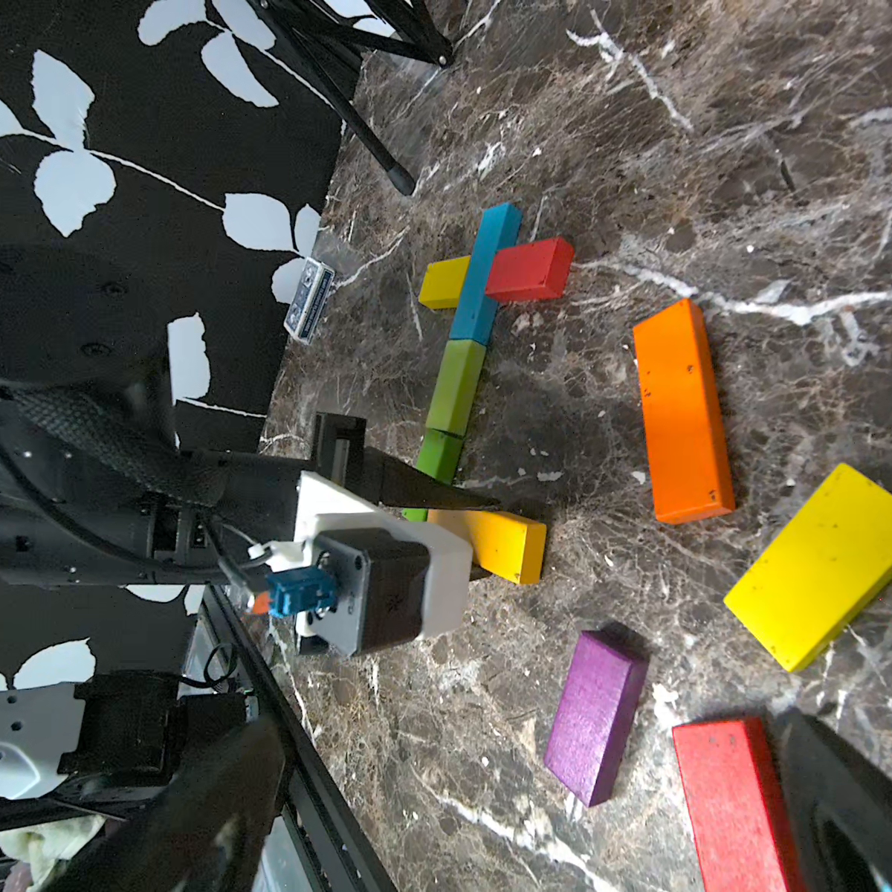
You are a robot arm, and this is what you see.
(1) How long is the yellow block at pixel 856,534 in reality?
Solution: Looks like 6.0 centimeters.
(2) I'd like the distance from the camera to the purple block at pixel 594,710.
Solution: 21.0 centimeters, roughly.
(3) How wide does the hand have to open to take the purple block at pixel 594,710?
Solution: Probably around 3.2 centimeters.
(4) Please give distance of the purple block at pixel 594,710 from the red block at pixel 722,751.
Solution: Just about 5.5 centimeters.
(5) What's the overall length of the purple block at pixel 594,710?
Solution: I'd say 5.9 centimeters.
